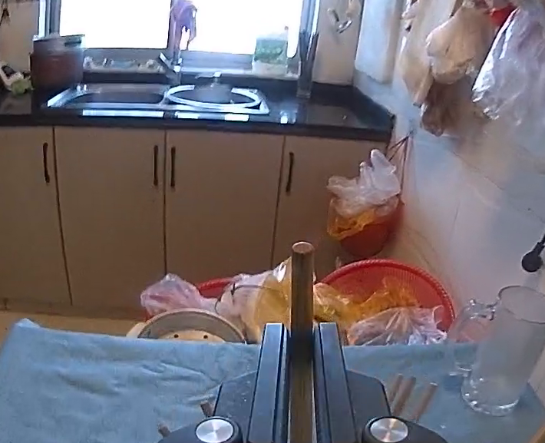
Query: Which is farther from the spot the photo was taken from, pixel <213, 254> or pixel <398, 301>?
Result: pixel <213, 254>
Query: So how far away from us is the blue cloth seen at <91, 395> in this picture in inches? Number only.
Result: 19.3
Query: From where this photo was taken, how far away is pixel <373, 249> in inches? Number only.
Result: 56.1
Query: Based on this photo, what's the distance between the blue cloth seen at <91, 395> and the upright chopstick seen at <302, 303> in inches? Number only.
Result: 18.5
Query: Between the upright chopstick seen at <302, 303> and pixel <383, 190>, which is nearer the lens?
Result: upright chopstick seen at <302, 303>
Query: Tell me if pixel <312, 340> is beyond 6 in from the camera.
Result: no
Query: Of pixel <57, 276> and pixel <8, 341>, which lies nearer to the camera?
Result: pixel <8, 341>
